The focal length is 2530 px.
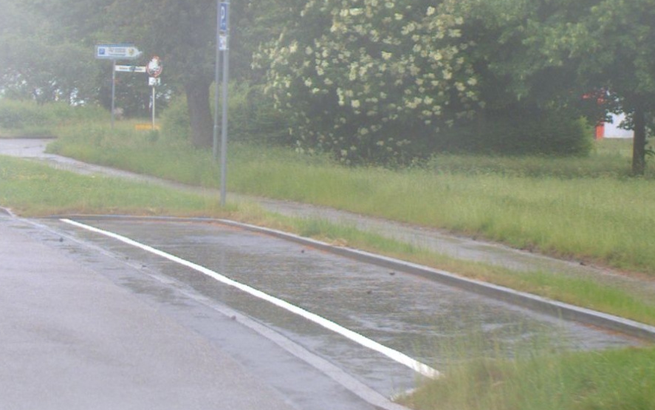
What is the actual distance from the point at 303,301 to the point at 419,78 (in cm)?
2827

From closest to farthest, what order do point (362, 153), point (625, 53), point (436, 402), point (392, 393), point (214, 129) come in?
point (436, 402)
point (392, 393)
point (625, 53)
point (362, 153)
point (214, 129)

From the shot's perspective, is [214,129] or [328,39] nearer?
[328,39]

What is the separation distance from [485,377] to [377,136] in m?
38.3

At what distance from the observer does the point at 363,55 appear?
49.6 m

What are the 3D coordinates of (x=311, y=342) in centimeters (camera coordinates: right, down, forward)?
(-11, 95, 1766)

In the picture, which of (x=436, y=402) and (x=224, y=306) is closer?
(x=436, y=402)

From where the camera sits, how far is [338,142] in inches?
2025

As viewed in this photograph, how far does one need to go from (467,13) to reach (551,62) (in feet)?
6.19

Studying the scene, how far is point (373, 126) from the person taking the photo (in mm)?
51658

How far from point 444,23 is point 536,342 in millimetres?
36721

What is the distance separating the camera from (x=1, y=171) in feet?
168

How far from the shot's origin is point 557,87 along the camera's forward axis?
5123 cm

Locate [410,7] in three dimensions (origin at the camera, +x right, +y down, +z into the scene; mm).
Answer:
(1619, -3848, 49577)

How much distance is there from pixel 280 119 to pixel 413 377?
4869cm

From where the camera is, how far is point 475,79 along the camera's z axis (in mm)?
50160

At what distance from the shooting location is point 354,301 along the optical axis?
21.7 meters

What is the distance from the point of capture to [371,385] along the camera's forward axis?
589 inches

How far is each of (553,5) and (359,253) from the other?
2209 cm

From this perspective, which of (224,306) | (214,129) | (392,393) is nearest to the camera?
(392,393)

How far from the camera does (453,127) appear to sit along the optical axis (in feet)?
167

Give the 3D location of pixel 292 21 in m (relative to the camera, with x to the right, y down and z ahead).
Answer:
(-0.70, -3.66, 50.78)

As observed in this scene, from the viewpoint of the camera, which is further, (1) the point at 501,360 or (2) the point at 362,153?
(2) the point at 362,153
